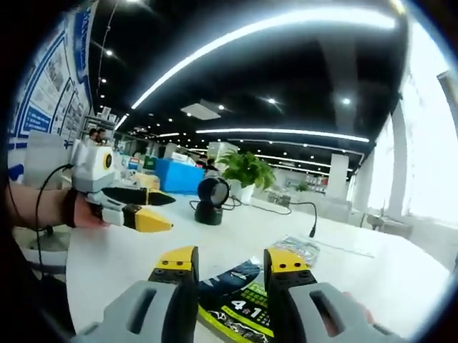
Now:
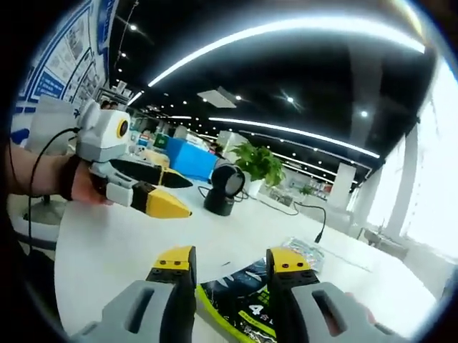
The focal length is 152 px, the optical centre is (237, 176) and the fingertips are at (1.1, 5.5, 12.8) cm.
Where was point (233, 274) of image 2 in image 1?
[219, 275]
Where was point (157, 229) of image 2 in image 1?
[150, 242]
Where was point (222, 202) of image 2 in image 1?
[212, 212]
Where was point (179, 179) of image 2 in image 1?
[163, 197]
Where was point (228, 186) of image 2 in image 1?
[214, 197]
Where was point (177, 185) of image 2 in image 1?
[161, 202]
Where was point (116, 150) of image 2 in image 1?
[105, 180]
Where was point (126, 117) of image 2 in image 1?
[109, 151]
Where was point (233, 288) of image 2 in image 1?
[218, 287]
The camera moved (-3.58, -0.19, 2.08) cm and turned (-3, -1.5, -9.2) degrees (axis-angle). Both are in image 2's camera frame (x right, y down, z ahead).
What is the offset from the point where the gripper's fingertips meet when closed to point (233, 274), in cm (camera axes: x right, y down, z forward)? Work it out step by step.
In image 1: (219, 275)
Lens distortion: too large to triangulate
Depth ~ 16.3 cm
Right of the camera ~ -0.5 cm
Down from the camera ~ 12.4 cm
From the fingertips = (right, down, depth) - fingertips = (-0.5, 12.4, 16.3) - (1.1, 5.5, 12.8) = (-1.6, 6.9, 3.5) cm
Between the fingers? no
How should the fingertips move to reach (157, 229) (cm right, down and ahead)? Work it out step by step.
In image 1: (150, 242)
Lens distortion: too large to triangulate
Depth ~ 21.1 cm
Right of the camera ~ -13.0 cm
Down from the camera ~ 8.5 cm
From the fingertips = (right, down, depth) - fingertips = (-13.0, 8.5, 21.1) - (1.1, 5.5, 12.8) = (-14.1, 3.0, 8.3) cm
Between the fingers? no
